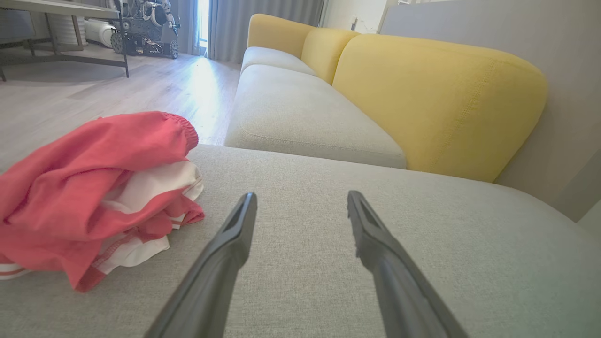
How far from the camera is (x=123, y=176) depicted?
0.17 meters

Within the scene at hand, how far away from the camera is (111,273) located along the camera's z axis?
195mm

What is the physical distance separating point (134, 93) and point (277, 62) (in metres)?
1.03

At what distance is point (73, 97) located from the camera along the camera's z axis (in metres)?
1.31

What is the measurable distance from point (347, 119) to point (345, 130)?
9.5 centimetres

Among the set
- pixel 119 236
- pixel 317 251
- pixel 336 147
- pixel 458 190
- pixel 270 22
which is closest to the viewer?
pixel 119 236

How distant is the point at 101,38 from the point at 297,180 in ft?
11.53

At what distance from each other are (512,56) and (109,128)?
0.91m

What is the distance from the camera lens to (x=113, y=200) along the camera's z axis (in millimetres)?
171

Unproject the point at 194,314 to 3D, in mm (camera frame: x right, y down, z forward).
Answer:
(-26, 33, 55)

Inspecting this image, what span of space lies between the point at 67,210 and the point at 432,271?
344 millimetres

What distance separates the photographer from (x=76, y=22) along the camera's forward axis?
2129 millimetres

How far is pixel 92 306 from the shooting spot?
17.2 cm

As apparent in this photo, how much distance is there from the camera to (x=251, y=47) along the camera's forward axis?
2525 mm

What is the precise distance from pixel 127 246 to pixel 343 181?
0.31 meters

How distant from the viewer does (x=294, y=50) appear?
2.62m

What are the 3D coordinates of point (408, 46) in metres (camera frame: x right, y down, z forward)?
(0.432, -0.537, 0.904)

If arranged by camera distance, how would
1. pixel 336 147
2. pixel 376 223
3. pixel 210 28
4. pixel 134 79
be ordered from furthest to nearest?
pixel 210 28, pixel 134 79, pixel 336 147, pixel 376 223

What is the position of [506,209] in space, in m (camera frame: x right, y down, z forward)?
(0.423, 0.061, 0.457)

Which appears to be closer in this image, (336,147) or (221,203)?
(221,203)

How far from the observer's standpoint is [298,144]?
63.2 centimetres

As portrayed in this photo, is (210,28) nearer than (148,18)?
No

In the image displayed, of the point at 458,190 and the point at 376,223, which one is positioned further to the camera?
the point at 458,190
